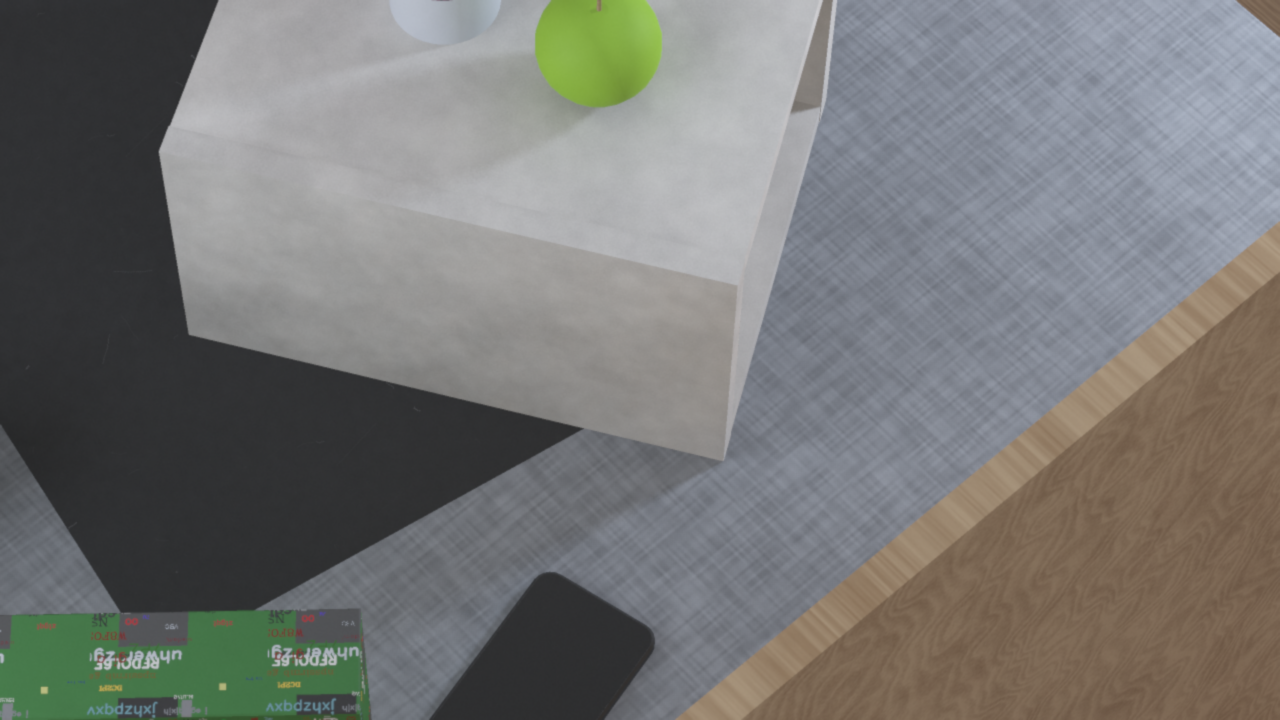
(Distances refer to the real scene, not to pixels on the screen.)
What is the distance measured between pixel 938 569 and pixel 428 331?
0.405m

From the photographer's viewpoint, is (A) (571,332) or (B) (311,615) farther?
(A) (571,332)

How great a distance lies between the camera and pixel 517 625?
205.6cm

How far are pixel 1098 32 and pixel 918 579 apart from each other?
59.6 cm

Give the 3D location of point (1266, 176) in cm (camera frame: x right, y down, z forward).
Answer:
(36.6, -10.7, 222.1)

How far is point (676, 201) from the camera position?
77.96 inches

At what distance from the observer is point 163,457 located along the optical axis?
6.930ft

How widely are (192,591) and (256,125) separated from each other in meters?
0.263

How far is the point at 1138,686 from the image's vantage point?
7.362 feet

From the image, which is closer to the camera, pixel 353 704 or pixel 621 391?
pixel 353 704

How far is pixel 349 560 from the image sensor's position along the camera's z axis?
208.3 cm

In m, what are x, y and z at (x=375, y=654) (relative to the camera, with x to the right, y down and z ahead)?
(-0.143, 0.159, 2.055)

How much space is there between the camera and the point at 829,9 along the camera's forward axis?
7.003 ft

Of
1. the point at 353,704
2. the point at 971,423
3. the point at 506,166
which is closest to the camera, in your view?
the point at 353,704

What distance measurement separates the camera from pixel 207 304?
83.33 inches

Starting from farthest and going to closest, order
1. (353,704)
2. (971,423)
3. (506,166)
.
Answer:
(971,423) → (506,166) → (353,704)

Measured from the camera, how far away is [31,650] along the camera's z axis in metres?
1.752

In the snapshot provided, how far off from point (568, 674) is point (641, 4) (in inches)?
14.24

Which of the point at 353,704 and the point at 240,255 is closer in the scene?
the point at 353,704

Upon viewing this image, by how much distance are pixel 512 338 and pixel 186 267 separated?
18.6 centimetres

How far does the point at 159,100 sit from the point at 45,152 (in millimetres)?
74

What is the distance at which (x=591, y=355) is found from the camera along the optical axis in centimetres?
205.5

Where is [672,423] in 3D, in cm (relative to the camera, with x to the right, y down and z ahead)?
(1.8, 3.5, 209.6)
